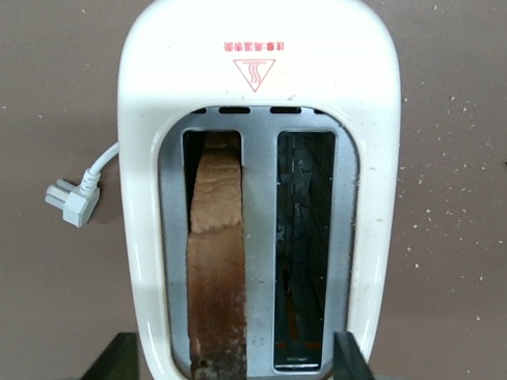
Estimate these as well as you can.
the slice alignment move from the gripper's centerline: Left by 0.4cm; up by 3.6cm.
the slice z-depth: 12.9cm.
